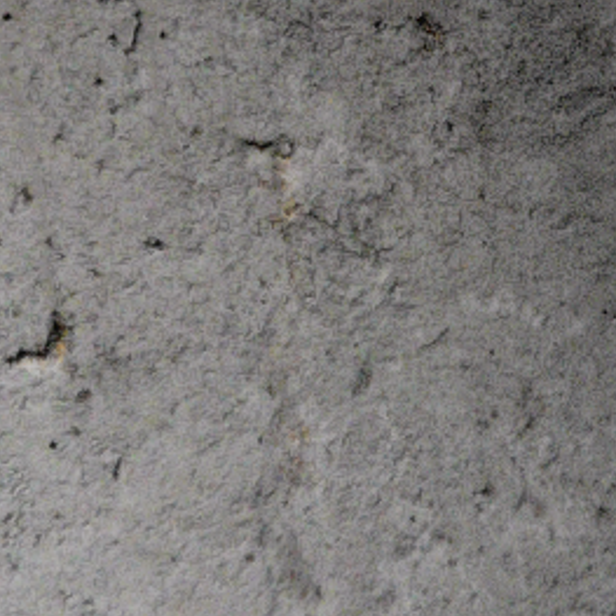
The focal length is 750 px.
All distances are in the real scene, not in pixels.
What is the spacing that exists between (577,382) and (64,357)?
78.5 inches

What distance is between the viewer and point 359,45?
2773 mm

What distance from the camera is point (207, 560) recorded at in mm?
2237

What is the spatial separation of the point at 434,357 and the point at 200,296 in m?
0.91

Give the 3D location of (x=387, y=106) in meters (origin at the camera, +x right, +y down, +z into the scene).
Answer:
(0.27, -0.74, 2.81)

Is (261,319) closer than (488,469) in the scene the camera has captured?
Yes

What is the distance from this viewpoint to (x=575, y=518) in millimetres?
3016

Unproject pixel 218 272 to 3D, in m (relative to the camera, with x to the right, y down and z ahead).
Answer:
(-0.30, -0.11, 2.37)

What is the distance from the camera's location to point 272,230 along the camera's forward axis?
2.49 meters

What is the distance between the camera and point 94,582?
6.74 feet

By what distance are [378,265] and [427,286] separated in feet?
0.71

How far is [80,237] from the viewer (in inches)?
84.3

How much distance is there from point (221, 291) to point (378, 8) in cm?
128

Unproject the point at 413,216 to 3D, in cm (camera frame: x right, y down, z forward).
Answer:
(35, -33, 280)

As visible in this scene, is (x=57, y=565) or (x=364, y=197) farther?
(x=364, y=197)

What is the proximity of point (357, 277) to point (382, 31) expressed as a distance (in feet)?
3.10

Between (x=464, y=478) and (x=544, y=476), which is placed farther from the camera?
(x=544, y=476)

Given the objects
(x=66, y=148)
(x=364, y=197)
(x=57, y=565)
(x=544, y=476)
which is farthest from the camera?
(x=544, y=476)

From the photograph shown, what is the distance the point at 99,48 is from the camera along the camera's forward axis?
7.35 ft

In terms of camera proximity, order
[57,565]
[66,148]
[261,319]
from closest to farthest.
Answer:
[57,565], [66,148], [261,319]

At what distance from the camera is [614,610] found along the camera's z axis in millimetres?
3060

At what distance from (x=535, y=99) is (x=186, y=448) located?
6.64 feet

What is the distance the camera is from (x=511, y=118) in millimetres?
3118
